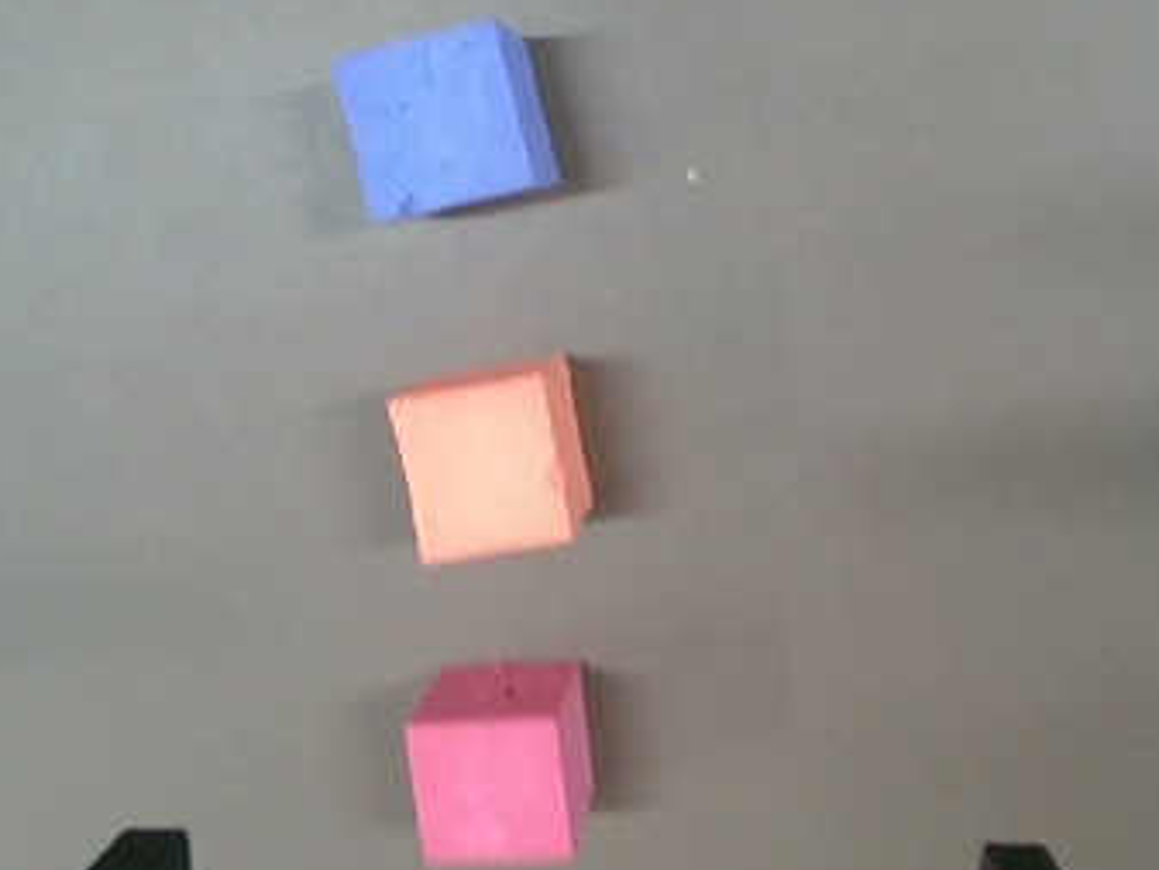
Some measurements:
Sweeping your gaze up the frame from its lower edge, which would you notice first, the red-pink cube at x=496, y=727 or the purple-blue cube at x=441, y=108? the red-pink cube
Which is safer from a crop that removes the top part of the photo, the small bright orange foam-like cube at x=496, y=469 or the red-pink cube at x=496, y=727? the red-pink cube
